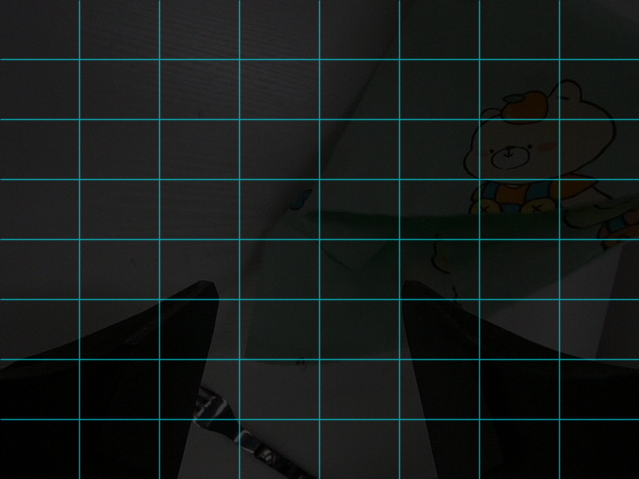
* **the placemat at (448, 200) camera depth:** 25.7 cm.
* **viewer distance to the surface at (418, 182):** 26.4 cm.
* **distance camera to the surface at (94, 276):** 20.9 cm.
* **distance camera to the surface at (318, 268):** 27.4 cm.
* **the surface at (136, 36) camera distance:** 19.4 cm.
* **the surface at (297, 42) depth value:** 23.9 cm.
